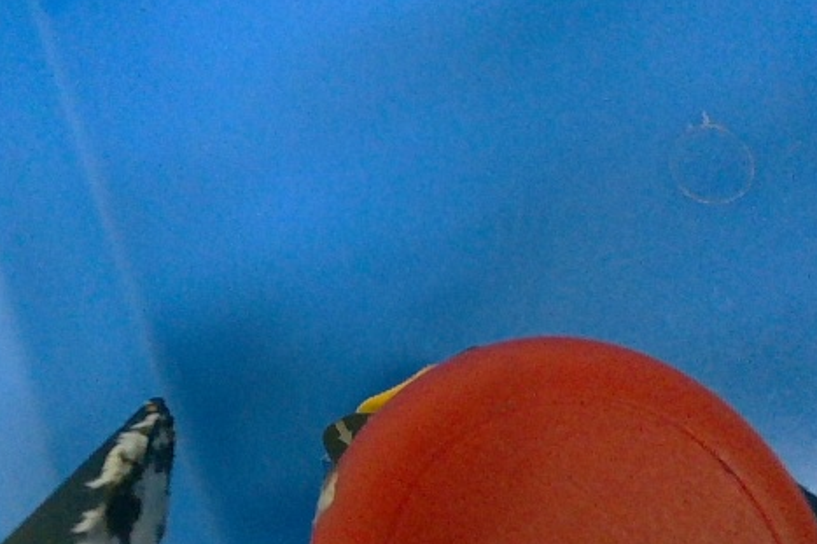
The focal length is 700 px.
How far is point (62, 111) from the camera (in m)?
0.14
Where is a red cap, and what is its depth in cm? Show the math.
Location: (572, 508)
Opposite edges: (335, 501), (807, 501)
Apparent size = 807 - 335 = 472 px
Real size ≈ 3.8 cm
Depth = focal length * real size / apparent size = 700 * 3.8 / 472 = 5.6 cm
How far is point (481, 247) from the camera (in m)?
0.13
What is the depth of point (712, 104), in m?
0.14
